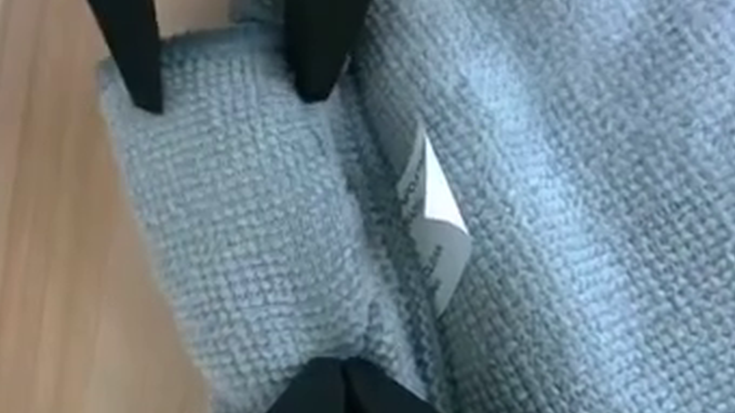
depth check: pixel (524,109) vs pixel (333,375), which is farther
pixel (524,109)
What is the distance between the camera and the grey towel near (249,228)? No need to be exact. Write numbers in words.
one hundred four millimetres
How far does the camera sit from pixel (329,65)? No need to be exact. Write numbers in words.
one hundred twelve millimetres
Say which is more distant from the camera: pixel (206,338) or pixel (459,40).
pixel (459,40)
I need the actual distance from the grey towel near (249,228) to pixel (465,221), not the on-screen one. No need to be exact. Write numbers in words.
thirty-four millimetres
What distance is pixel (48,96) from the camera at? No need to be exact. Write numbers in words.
one hundred thirty-five millimetres
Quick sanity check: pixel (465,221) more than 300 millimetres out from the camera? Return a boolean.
false
